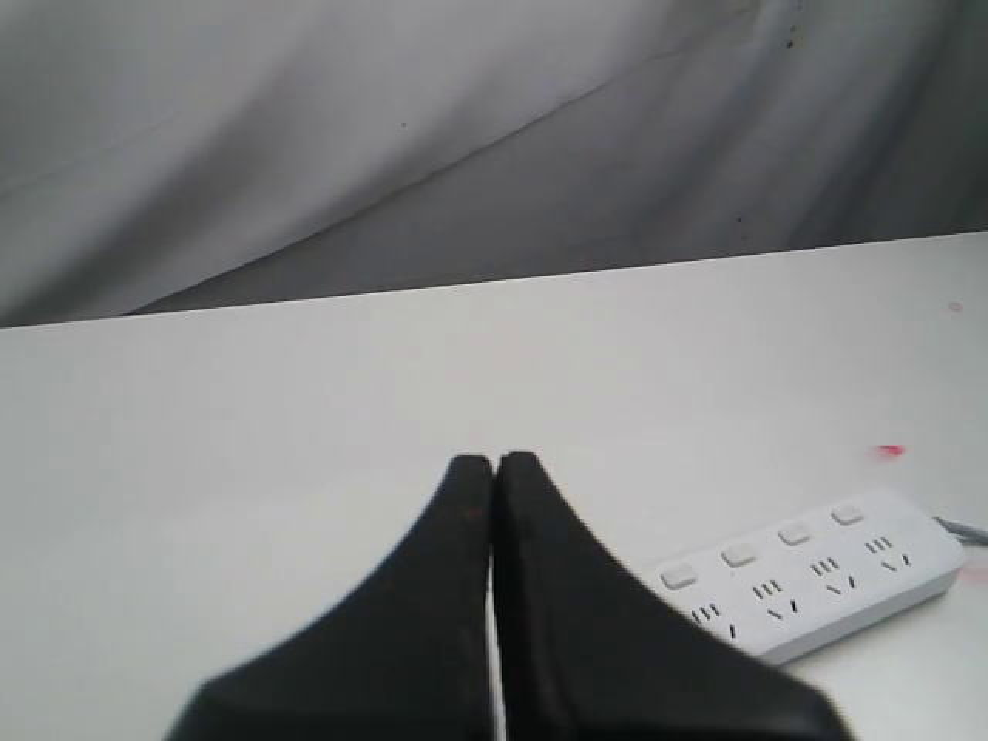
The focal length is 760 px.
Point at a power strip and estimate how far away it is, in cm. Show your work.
Location: (811, 579)
Edges: (788, 518), (831, 641)
Apparent size = √((831 − 788)² + (641 − 518)²) = 130 px
Real size ≈ 7.3 cm
Depth = focal length × real size / apparent size = 760 × 7.3 / 130 = 42.7 cm
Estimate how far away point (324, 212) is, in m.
0.922
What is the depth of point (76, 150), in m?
0.800
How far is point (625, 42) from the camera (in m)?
0.927
